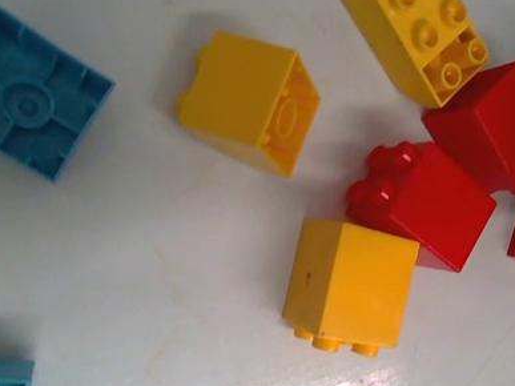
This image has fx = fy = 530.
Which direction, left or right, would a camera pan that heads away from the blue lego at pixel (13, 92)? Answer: right
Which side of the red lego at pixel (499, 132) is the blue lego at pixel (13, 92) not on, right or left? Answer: right
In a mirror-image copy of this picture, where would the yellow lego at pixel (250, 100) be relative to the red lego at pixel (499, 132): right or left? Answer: right
